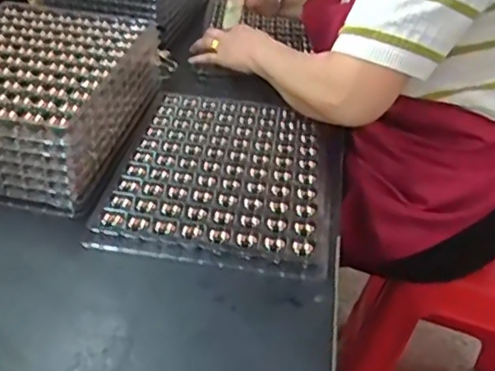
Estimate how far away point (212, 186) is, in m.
0.714
